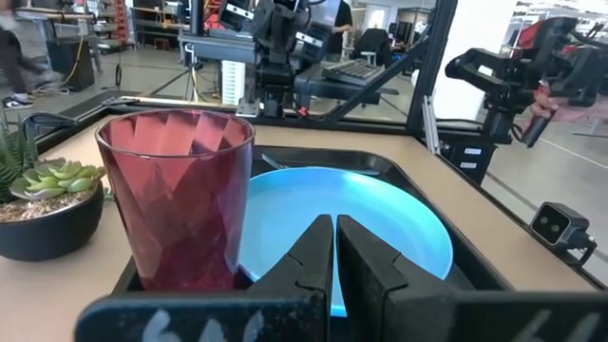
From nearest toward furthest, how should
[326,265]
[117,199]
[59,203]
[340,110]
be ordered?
[326,265] < [117,199] < [59,203] < [340,110]

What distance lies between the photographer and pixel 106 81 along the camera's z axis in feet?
14.546

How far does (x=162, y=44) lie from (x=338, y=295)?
637.5 cm

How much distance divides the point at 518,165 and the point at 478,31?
1.657m

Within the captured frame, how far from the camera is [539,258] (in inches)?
15.45

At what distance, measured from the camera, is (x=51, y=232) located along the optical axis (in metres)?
0.276

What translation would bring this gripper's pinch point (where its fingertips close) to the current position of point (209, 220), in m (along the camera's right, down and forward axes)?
(-0.069, 0.009, 0.076)

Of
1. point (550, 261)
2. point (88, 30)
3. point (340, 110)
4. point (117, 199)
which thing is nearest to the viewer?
point (117, 199)

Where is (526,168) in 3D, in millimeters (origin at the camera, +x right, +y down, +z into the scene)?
(2373, -64, 3284)

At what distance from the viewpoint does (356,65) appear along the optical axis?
156.7cm

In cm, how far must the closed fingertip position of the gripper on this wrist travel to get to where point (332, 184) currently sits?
35.3

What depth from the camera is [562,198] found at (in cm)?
274.5

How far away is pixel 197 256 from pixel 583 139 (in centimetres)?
448.6

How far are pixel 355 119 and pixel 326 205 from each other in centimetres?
54.7

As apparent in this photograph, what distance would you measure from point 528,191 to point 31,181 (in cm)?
342.5

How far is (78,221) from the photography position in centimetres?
29.2

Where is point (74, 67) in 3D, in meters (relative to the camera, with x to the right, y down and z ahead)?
(-3.275, -1.505, 4.293)

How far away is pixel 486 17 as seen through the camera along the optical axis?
3.570 metres

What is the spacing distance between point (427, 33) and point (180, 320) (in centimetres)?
89.2

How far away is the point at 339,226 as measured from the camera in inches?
3.73

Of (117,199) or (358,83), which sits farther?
(358,83)

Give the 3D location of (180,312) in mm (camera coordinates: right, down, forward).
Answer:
(-15, 16, 35)

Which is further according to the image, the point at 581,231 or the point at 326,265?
the point at 581,231

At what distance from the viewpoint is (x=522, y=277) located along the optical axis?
0.356m

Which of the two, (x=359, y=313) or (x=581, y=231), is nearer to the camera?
(x=359, y=313)

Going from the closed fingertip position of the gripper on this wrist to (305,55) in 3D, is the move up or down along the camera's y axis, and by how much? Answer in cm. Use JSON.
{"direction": "up", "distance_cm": 22.8}

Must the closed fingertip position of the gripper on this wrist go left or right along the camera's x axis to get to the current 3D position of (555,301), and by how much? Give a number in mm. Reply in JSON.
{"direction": "right", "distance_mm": 19}
